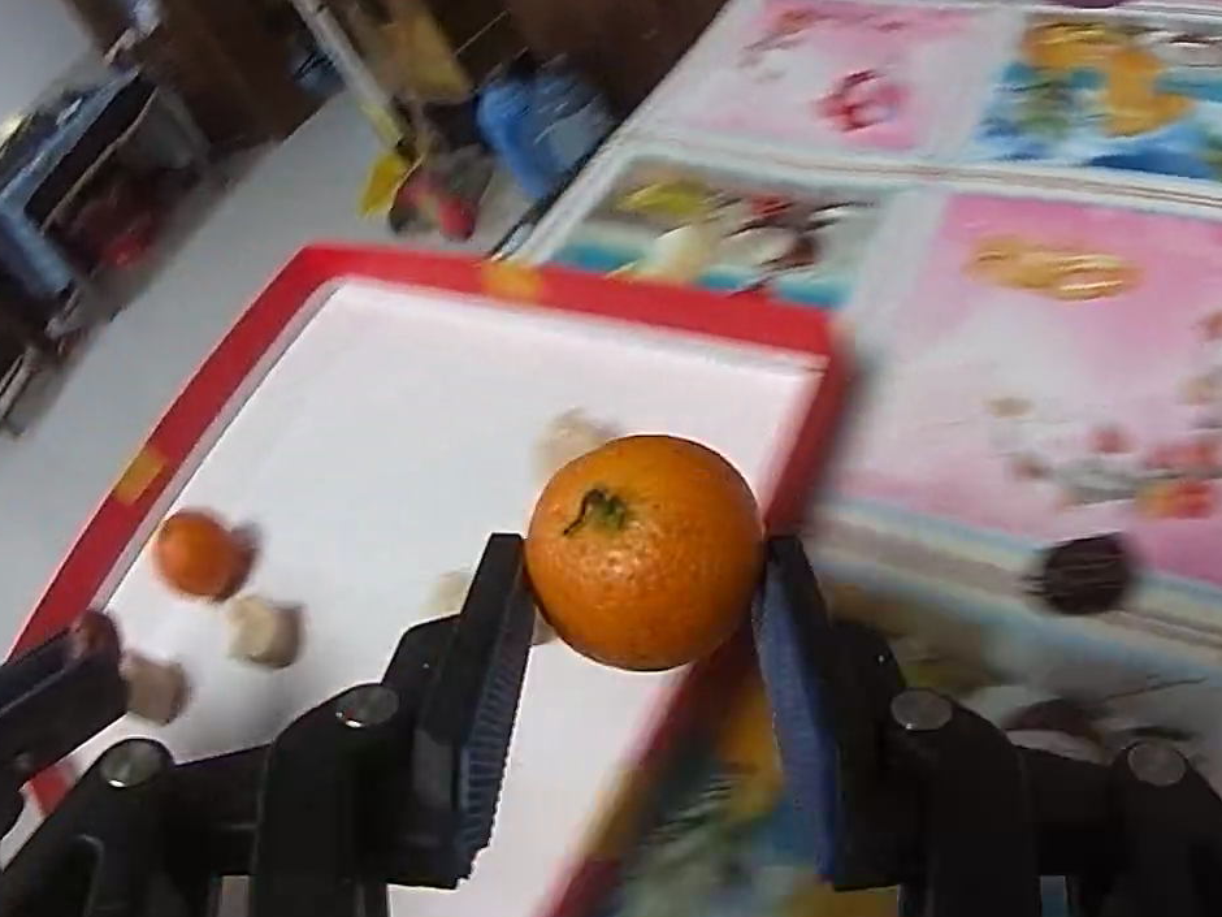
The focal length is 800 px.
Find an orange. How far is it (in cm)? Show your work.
Location: (645, 546)
Endpoints: (626, 671), (658, 434)
Span in the image = √((658 − 626)² + (671 − 434)²) = 239 px
Physical span ≈ 3.5 cm
Depth = focal length × physical span ÷ span in the image = 800 × 3.5 ÷ 239 = 11.7 cm
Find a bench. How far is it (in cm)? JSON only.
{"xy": [1104, 310], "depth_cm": 21.2}
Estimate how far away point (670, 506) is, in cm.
11.0
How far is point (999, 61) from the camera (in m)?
0.313
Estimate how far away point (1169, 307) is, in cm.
20.1
